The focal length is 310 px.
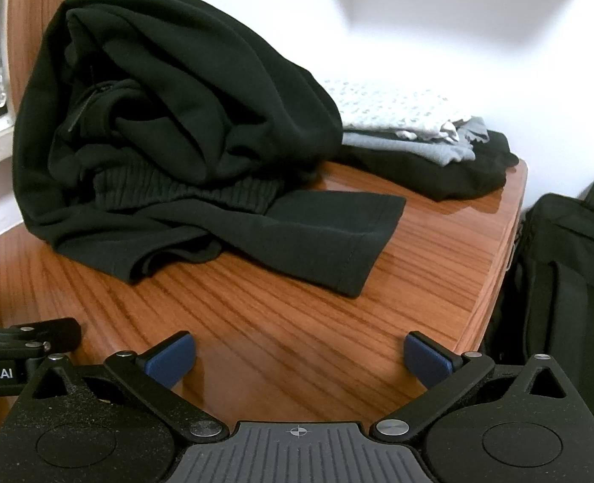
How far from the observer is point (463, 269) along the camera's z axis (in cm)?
20.1

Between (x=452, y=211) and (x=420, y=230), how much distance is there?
0.203 ft

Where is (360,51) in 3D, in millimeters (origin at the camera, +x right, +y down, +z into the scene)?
(137, -419, 598)

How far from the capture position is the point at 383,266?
20.4 centimetres

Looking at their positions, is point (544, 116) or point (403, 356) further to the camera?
point (544, 116)

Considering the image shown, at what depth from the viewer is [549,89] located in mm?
396

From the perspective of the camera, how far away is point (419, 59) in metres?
0.537

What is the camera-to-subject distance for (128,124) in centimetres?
19.9

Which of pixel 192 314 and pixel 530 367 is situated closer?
pixel 530 367

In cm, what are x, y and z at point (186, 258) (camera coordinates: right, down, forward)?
(-7.5, 1.1, 20.7)

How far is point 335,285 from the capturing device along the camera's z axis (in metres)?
0.177

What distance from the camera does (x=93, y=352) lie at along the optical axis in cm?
13.6

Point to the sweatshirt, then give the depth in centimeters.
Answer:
[175,125], 20.8 centimeters

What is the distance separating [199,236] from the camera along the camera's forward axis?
0.637 ft

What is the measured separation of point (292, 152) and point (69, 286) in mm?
187

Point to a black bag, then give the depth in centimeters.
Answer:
[573, 282], 33.1 centimeters

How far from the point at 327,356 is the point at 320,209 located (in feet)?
0.368

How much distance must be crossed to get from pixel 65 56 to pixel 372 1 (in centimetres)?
60.1

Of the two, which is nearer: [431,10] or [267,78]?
[267,78]
